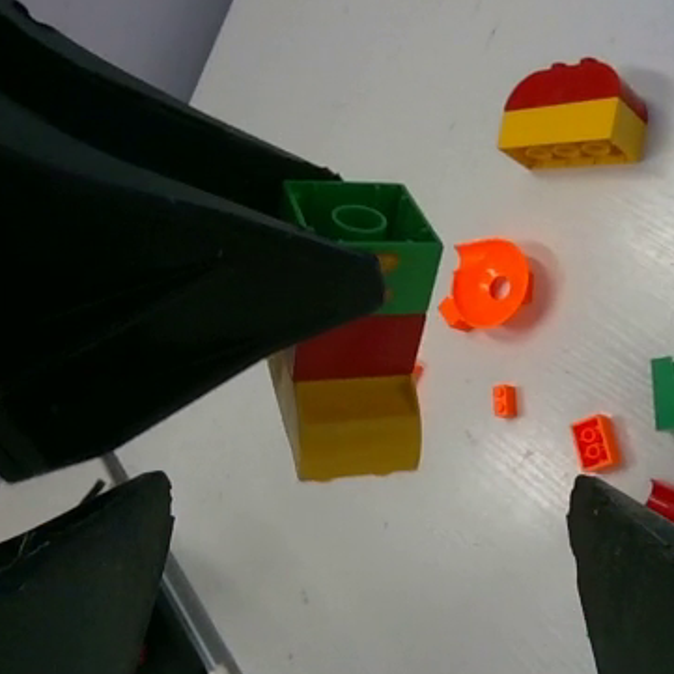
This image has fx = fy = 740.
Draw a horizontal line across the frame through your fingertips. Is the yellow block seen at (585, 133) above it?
Yes

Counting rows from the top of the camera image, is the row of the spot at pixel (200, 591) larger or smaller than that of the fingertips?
Larger

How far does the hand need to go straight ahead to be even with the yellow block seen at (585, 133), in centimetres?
23.1 cm

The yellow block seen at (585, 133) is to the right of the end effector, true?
Yes

